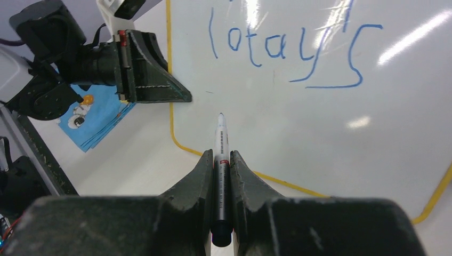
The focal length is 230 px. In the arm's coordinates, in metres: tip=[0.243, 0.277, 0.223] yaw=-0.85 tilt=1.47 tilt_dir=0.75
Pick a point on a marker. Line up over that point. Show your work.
Marker: pixel (221, 136)
Spot straight below the gripper: (222, 154)
Error right in the image ≈ -0.004 m
Error up in the image ≈ 0.024 m
Image right, in the arm's axes = (cos(yaw), sin(yaw)) = (cos(-0.85), sin(-0.85)) = (0.660, -0.751)
Image up, in the arm's axes = (-sin(yaw), cos(yaw)) = (0.751, 0.660)
Move = error right × image right + error up × image up = -0.004 × (0.660, -0.751) + 0.024 × (0.751, 0.660) = (0.015, 0.019) m
New position = tip + move = (0.243, 0.277) + (0.015, 0.019) = (0.258, 0.296) m
Distance to move = √(0.015² + 0.019²) = 0.024 m
Lined up before moving (within 0.02 m)? 0.024 ≥ 0.02, so no
